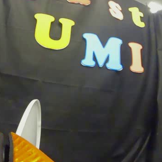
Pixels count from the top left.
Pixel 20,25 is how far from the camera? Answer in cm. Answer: Estimated at 92.6 cm.
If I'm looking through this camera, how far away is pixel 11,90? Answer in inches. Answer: It's about 34.8 in away.
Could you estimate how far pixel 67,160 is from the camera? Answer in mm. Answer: 1066 mm or so.
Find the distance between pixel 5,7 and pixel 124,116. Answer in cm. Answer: The distance is about 138.2 cm.
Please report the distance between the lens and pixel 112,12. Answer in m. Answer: Estimated at 1.276 m.
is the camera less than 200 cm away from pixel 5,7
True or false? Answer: true
